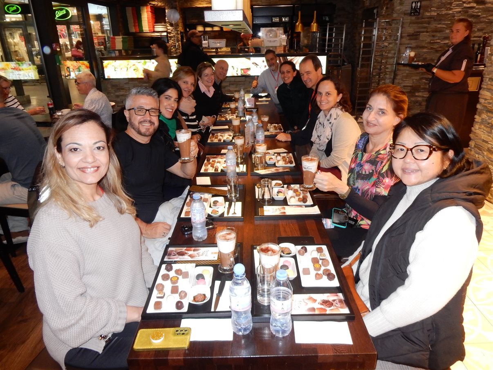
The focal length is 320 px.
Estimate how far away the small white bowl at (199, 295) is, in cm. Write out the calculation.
Edges: (188, 294), (210, 294)
Physical size ≈ 9.4 cm
Size in pixels = 210 - 188 = 22 px
Distance = focal length × physical size / size in pixels = 320 × 9.4 / 22 = 136.7 cm
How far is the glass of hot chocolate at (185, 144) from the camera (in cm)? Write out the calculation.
Edges: (183, 129), (184, 163)
Physical size ≈ 28.3 cm
Size in pixels = √((184 - 183)² + (163 - 129)²) = 34 px
Distance = focal length × physical size / size in pixels = 320 × 28.3 / 34 = 266.4 cm
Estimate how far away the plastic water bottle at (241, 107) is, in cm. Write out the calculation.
Edges: (241, 97), (240, 117)
Physical size ≈ 30.7 cm
Size in pixels = √((241 - 240)² + (117 - 97)²) = 20 px
Distance = focal length × physical size / size in pixels = 320 × 30.7 / 20 = 491.2 cm
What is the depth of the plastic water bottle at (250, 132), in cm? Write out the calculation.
Edges: (249, 116), (249, 145)
Physical size ≈ 32.0 cm
Size in pixels = 145 - 116 = 29 px
Distance = focal length × physical size / size in pixels = 320 × 32.0 / 29 = 353.1 cm
